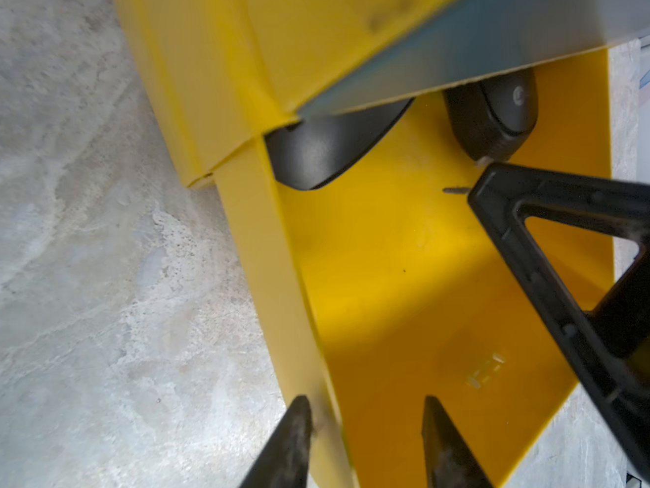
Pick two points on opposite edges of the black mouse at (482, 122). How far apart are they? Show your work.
Actual span: about 5.1 cm
Edges: (453, 130), (537, 108)
Span in the image = sqrt((537 - 453)^2 + (130 - 108)^2) = 87 px
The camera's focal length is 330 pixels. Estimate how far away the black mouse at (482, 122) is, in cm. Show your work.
Depth = focal length * actual span / span in the image = 330 * 5.1 / 87 = 19.3 cm
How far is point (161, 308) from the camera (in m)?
0.177
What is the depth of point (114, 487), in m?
0.167
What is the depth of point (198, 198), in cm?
18.7
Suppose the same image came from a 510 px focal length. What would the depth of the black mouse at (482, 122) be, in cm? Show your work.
Depth = focal length * actual span / span in the image = 510 * 5.1 / 87 = 29.9 cm
